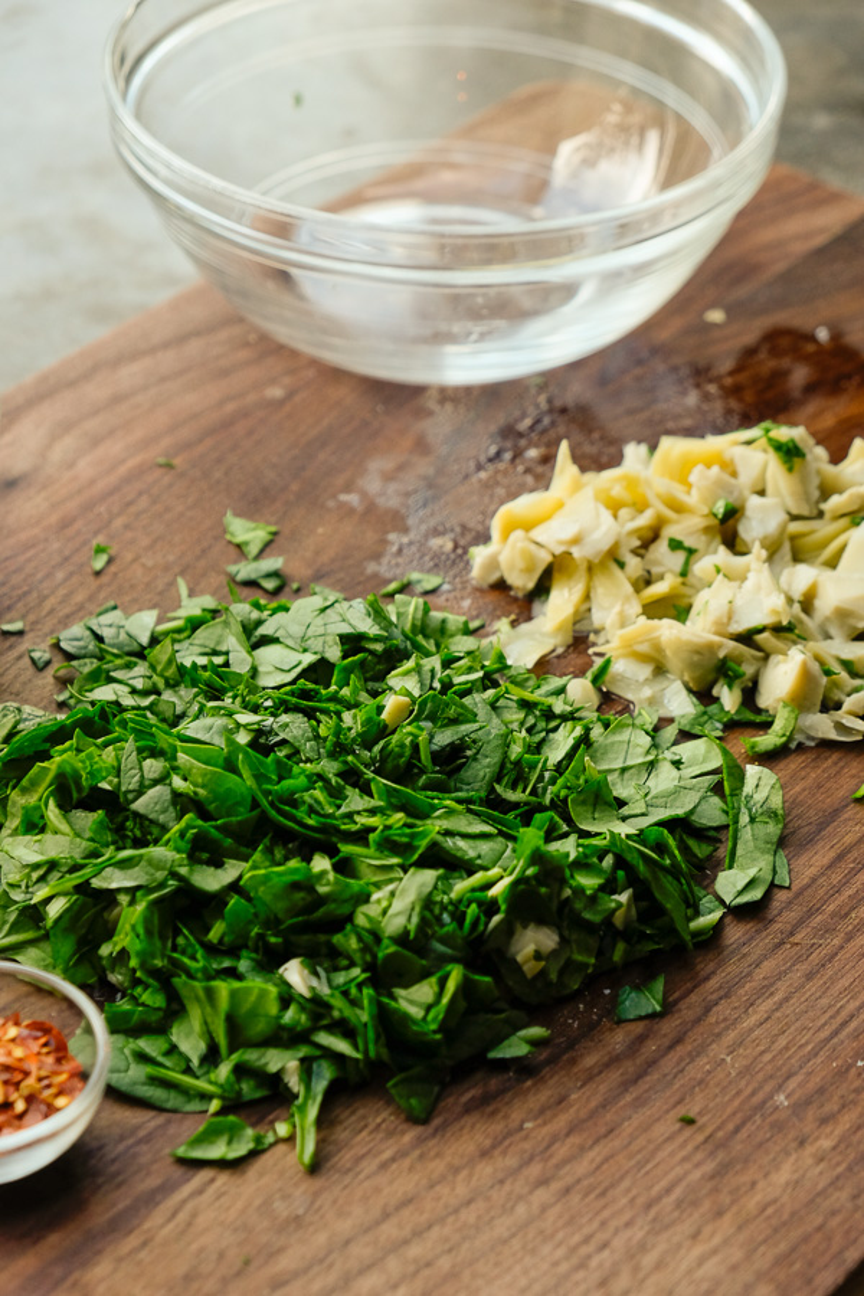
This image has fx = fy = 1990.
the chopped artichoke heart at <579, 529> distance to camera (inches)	26.4
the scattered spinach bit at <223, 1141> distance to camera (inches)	20.9
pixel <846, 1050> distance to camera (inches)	21.9
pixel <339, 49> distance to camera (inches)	34.5
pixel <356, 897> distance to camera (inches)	21.7
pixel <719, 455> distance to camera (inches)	27.5
